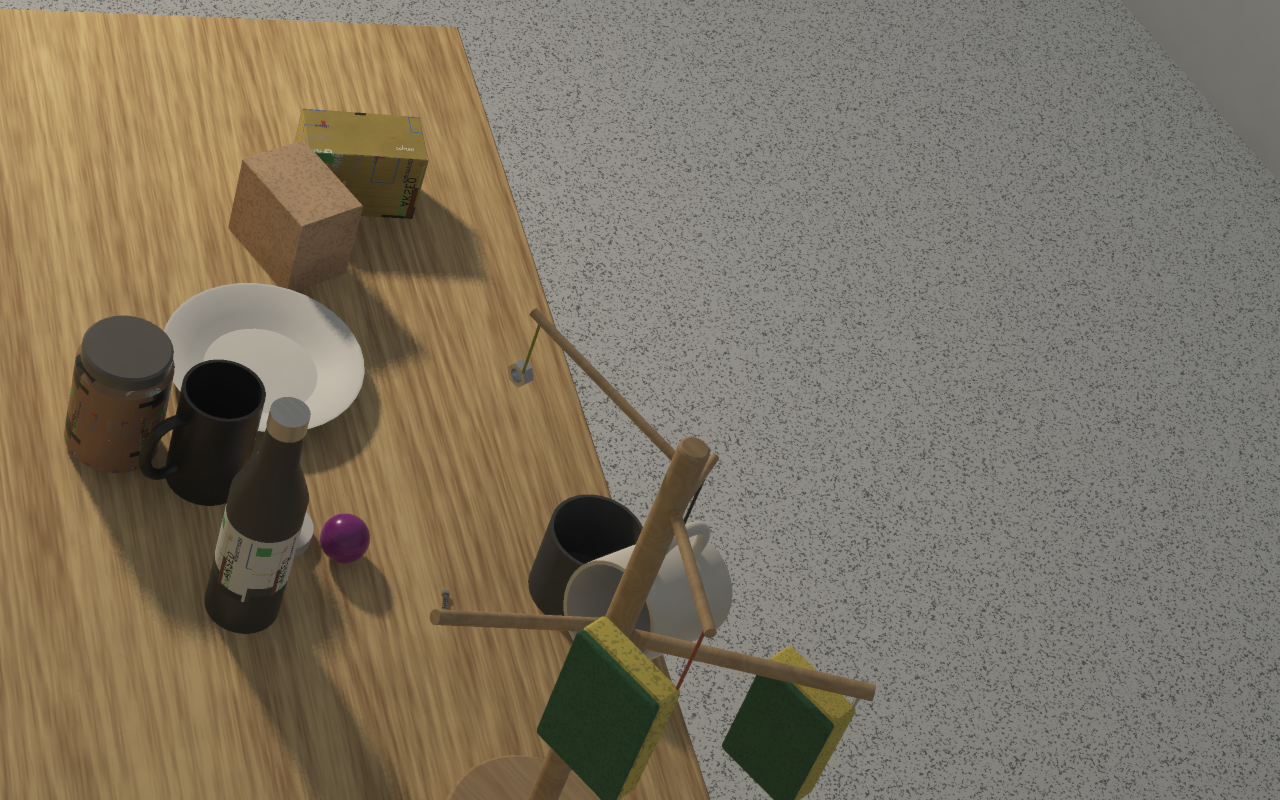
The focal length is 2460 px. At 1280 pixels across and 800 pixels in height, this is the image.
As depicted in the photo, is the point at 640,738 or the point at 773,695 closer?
the point at 640,738

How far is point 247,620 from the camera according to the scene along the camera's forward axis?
1931mm

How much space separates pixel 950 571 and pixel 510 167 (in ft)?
3.100

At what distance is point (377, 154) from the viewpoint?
2.253 meters

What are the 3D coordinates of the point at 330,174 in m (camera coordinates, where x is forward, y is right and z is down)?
(2.202, -0.277, -0.202)

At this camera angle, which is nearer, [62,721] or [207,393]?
[62,721]

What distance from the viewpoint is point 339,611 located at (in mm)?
1984

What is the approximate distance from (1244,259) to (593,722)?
9.275 ft

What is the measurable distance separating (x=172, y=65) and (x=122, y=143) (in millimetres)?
129

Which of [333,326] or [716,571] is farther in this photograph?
[333,326]

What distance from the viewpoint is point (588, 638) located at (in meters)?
1.573

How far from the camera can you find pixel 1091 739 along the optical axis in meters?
3.355

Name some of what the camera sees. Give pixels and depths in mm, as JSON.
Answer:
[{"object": "mug", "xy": [208, 432], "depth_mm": 1956}, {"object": "box", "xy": [370, 156], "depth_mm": 2249}]

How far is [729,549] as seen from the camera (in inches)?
134.30

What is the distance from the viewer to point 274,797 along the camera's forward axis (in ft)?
6.066

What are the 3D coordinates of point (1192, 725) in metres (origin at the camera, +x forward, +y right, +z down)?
(3.423, 0.769, 0.453)

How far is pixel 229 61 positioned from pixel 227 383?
511 mm

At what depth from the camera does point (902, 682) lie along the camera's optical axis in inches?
131.19
